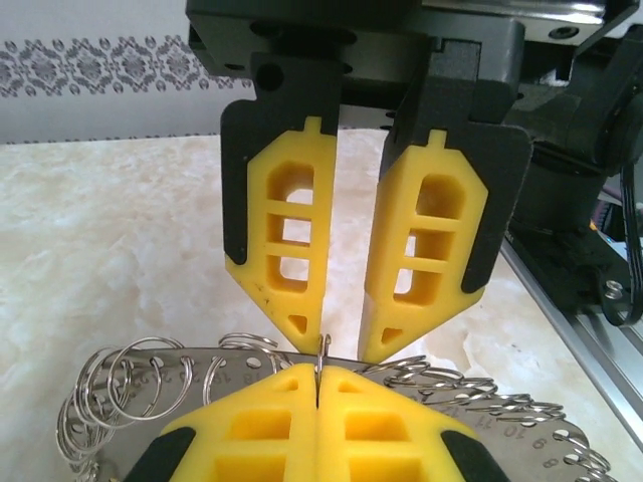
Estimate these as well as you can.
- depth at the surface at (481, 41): 81mm
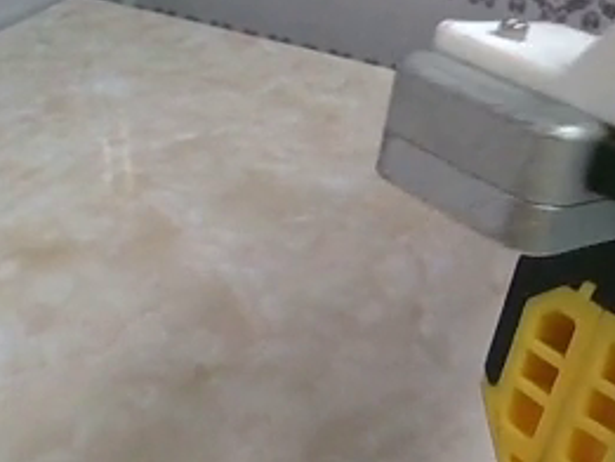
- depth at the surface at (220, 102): 678mm
